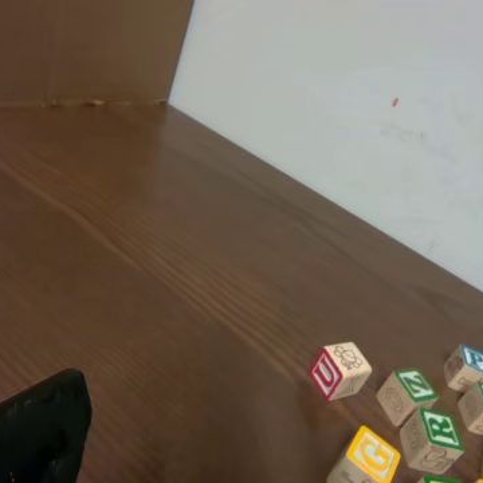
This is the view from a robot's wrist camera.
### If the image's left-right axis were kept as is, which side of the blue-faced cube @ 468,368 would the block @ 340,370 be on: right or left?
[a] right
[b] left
[b]

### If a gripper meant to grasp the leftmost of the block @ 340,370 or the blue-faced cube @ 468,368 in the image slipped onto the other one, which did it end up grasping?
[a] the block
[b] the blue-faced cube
[b]

